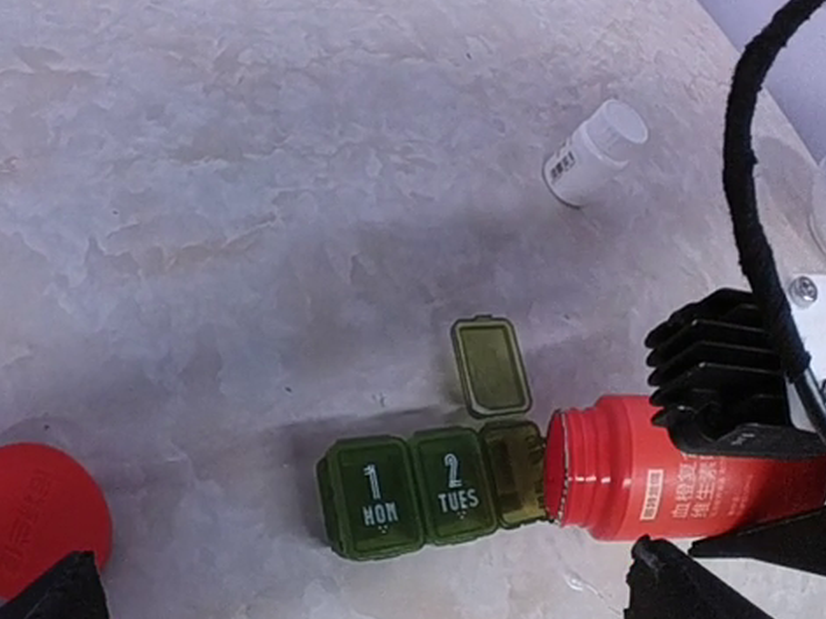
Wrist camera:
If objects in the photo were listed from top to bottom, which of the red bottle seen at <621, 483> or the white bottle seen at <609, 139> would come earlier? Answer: The white bottle.
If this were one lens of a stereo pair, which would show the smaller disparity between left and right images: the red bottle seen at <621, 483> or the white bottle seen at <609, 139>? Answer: The white bottle.
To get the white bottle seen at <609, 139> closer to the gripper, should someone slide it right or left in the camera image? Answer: Left.
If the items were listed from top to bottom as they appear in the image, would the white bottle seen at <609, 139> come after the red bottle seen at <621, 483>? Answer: No.
